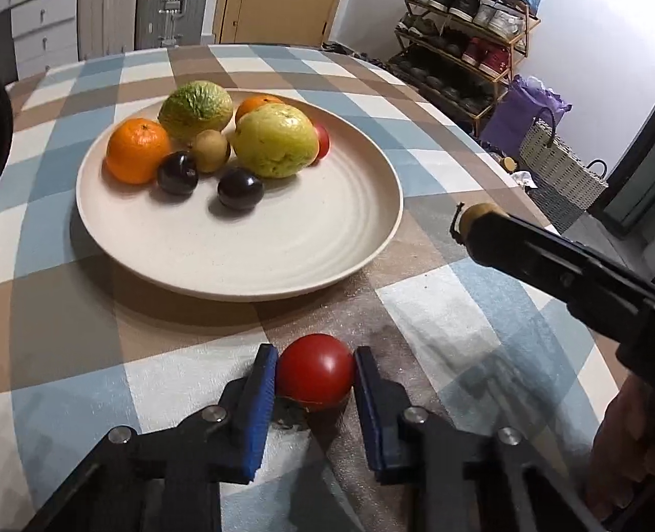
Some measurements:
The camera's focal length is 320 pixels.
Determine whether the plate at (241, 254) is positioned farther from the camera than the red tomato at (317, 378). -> yes
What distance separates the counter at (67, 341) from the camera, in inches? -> 4.6
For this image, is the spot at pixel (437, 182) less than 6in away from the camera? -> no
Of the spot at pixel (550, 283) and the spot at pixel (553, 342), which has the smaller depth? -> spot at pixel (550, 283)
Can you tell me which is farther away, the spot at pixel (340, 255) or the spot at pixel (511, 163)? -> spot at pixel (511, 163)
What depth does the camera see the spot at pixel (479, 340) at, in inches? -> 7.6
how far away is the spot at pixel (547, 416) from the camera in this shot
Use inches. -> 6.6
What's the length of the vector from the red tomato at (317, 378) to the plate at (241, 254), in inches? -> 3.7
